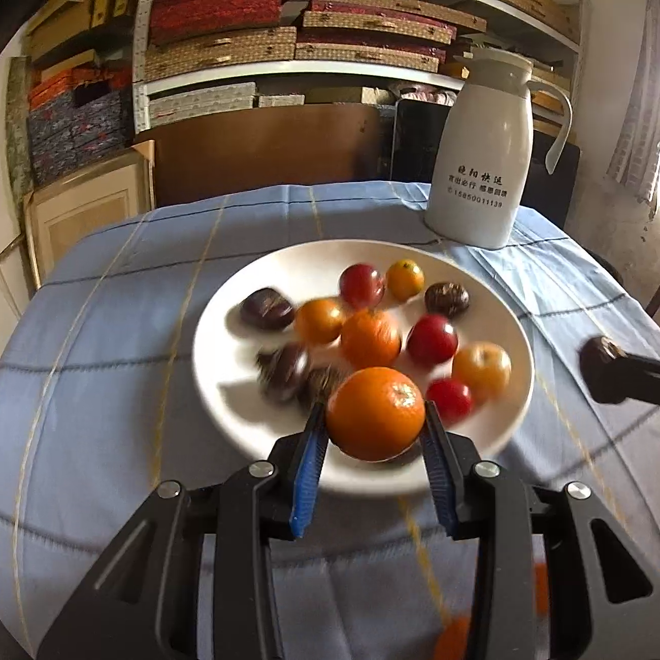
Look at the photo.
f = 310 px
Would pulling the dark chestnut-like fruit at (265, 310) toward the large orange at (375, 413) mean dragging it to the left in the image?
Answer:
no
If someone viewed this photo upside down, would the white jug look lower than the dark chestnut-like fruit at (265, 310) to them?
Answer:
yes
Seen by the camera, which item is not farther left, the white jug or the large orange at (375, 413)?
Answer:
the white jug
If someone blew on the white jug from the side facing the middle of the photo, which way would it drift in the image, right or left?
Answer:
right
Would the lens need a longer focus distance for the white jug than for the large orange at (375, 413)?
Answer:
yes
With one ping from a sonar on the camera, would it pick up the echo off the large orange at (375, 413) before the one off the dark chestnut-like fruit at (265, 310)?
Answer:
yes
